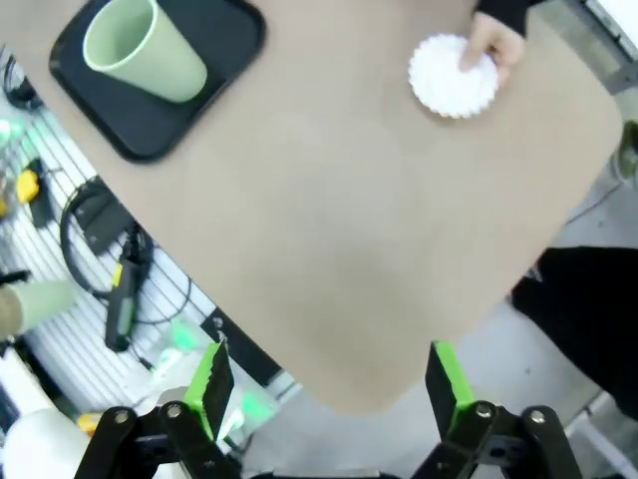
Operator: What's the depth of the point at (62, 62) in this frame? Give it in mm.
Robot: 428mm
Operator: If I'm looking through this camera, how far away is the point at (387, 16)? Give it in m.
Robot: 0.389m
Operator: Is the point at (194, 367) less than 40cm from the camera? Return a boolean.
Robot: false
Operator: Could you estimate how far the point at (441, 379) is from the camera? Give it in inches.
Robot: 4.4in
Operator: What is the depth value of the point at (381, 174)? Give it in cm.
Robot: 40.7cm
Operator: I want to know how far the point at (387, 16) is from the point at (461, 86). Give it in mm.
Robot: 133mm
